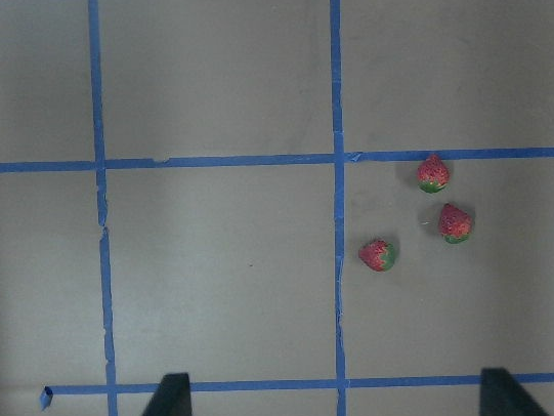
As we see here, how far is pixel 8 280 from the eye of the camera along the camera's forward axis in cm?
50.1

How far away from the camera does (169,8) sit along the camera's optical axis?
0.48 metres

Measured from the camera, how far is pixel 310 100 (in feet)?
1.57

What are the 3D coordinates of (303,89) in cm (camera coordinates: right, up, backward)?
(2.7, 11.9, -47.7)

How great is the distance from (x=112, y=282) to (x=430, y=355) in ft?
1.12

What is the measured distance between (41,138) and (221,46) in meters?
0.20

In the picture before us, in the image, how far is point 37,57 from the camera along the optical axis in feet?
1.59

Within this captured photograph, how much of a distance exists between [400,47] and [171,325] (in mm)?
367

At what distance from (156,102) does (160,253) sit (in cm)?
15.3

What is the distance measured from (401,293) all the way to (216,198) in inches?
8.48

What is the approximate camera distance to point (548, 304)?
484 mm

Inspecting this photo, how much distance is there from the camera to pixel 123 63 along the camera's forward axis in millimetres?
482

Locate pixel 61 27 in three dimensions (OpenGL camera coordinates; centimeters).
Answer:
(-21.4, 18.0, -48.2)

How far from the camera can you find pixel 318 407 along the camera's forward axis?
19.69 inches

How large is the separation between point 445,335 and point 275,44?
1.136 ft

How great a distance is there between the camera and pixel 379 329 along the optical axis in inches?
19.39

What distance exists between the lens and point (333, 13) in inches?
18.53

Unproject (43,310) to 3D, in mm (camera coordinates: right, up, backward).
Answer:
(-242, -107, -502)
